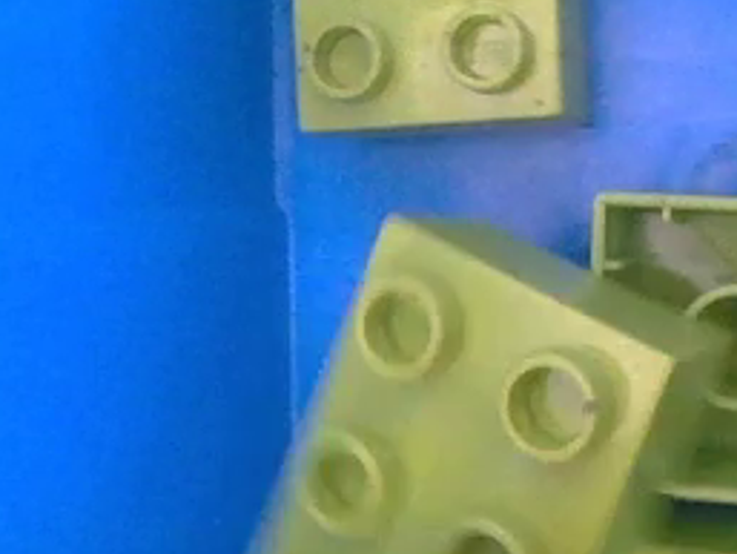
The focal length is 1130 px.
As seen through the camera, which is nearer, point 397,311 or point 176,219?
point 397,311

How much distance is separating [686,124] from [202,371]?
64 millimetres

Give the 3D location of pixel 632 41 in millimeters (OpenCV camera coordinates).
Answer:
(33, -29, 135)

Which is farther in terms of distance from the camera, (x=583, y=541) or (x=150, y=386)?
(x=150, y=386)

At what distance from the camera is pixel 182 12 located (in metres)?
0.13

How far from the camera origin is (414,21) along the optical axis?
0.13 metres

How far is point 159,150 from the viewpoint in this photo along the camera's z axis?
0.409ft

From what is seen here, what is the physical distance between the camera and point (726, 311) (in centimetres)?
11.8

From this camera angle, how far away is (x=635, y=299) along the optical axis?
0.12 m

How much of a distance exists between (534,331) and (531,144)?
1.84 inches

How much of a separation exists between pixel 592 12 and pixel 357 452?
65 millimetres

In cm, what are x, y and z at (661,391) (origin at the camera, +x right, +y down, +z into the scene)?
(2.5, 1.0, 9.6)

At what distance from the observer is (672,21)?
134mm

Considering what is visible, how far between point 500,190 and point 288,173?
2.8 cm

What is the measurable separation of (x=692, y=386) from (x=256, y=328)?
0.06 m

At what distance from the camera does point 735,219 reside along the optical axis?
0.12 m

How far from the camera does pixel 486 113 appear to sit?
4.87 inches

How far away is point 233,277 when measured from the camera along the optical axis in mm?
138

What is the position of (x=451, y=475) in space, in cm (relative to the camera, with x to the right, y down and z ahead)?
(0.8, 1.8, 10.3)

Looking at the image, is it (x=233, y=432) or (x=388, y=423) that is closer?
(x=388, y=423)

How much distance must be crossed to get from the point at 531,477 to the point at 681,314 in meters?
0.03
